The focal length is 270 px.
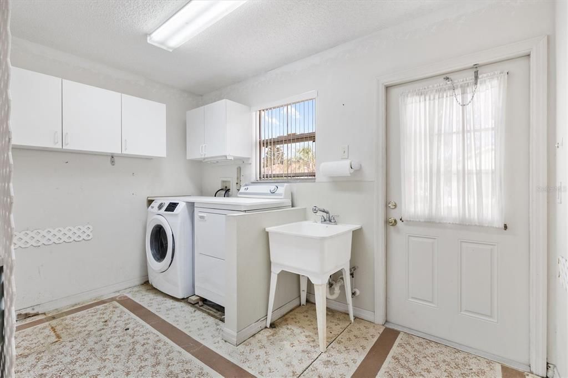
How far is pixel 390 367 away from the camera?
172 centimetres

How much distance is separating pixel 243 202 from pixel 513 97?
210 centimetres

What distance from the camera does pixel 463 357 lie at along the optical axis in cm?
182

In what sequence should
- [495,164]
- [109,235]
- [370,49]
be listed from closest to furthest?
[495,164] < [370,49] < [109,235]

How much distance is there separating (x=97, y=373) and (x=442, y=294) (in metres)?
2.42

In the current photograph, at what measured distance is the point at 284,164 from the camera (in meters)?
2.96

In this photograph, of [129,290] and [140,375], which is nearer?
[140,375]

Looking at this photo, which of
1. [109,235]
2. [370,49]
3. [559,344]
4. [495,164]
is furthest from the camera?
[109,235]

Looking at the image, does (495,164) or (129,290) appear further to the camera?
(129,290)

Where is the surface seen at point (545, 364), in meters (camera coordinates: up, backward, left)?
(-1.07, -1.62, -1.59)

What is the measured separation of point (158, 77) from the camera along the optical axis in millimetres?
3162

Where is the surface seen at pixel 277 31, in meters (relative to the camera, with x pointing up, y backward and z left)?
(1.33, -2.25, 0.05)

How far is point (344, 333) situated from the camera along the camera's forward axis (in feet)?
6.88

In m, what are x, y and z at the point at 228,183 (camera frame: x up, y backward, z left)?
(0.08, -3.48, 0.73)

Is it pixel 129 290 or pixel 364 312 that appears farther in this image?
pixel 129 290

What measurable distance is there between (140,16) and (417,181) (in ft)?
8.21

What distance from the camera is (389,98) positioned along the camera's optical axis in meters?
2.25

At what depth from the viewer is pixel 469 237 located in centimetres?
191

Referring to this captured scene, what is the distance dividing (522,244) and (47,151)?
155 inches

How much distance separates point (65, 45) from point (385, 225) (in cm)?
333

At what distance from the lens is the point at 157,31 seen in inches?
86.1

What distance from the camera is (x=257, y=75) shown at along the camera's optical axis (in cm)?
312

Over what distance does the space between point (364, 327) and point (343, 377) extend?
2.09 ft
